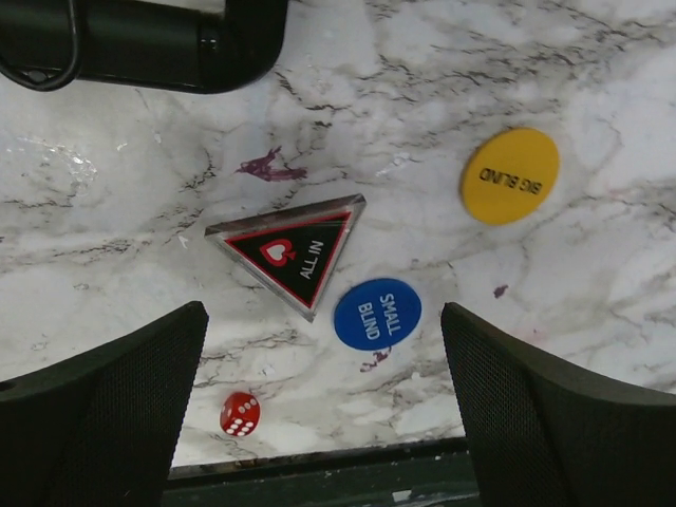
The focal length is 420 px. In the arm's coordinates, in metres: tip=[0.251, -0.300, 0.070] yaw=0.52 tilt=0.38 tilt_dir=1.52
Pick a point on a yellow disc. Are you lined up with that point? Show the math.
Yellow disc: pixel (512, 171)
Where the gripper would land: (304, 246)
Offset right in the image: about 0.098 m
Offset up in the image: about 0.029 m
Image right, in the arm's axes = (cos(yaw), sin(yaw)) = (cos(0.52), sin(0.52)) = (0.868, 0.497)
Image up, in the arm's axes = (-sin(yaw), cos(yaw)) = (-0.497, 0.868)
Move = offset right * image right + offset up * image up = 0.098 * (0.868, 0.497) + 0.029 * (-0.497, 0.868) = (0.071, 0.074) m
Target = tip + move = (0.251, -0.300) + (0.071, 0.074) = (0.322, -0.226) m
Length of the move = sqrt(0.071^2 + 0.074^2) = 0.103 m
Lined up (within 0.02 m)? 0.103 >= 0.02, so no
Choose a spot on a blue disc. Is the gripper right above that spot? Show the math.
Blue disc: pixel (376, 316)
Where the gripper would land: (304, 246)
Offset right in the image: about 0.038 m
Offset up in the image: about -0.051 m
Image right, in the arm's axes = (cos(yaw), sin(yaw)) = (cos(0.52), sin(0.52)) = (0.868, 0.497)
Image up, in the arm's axes = (-sin(yaw), cos(yaw)) = (-0.497, 0.868)
Move = offset right * image right + offset up * image up = 0.038 * (0.868, 0.497) + (-0.051) * (-0.497, 0.868) = (0.058, -0.025) m
Target = tip + move = (0.251, -0.300) + (0.058, -0.025) = (0.309, -0.325) m
Length of the move = sqrt(0.058^2 + (-0.025)^2) = 0.063 m
Lined up (within 0.02 m)? 0.063 >= 0.02, so no
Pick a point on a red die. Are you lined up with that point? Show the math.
Red die: pixel (240, 414)
Where the gripper would land: (304, 246)
Offset right in the image: about -0.042 m
Offset up in the image: about -0.103 m
Image right, in the arm's axes = (cos(yaw), sin(yaw)) = (cos(0.52), sin(0.52)) = (0.868, 0.497)
Image up, in the arm's axes = (-sin(yaw), cos(yaw)) = (-0.497, 0.868)
Move = offset right * image right + offset up * image up = -0.042 * (0.868, 0.497) + (-0.103) * (-0.497, 0.868) = (0.015, -0.110) m
Target = tip + move = (0.251, -0.300) + (0.015, -0.110) = (0.266, -0.410) m
Length of the move = sqrt(0.015^2 + (-0.110)^2) = 0.111 m
Lined up (within 0.02 m)? 0.111 >= 0.02, so no
